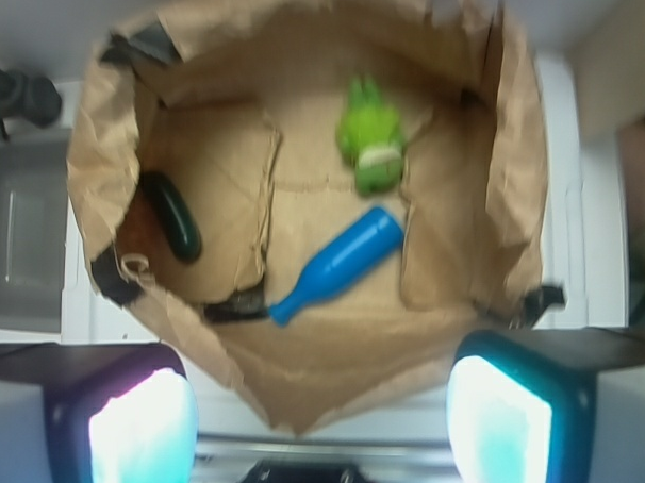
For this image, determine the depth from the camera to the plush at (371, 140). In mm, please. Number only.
250
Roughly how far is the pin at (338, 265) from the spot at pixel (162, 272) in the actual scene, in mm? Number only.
136
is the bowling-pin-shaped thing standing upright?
no, it's lying on its side.
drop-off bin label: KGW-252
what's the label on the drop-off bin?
KGW-252
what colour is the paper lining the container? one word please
brown
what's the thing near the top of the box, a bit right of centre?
a green stuffed toy
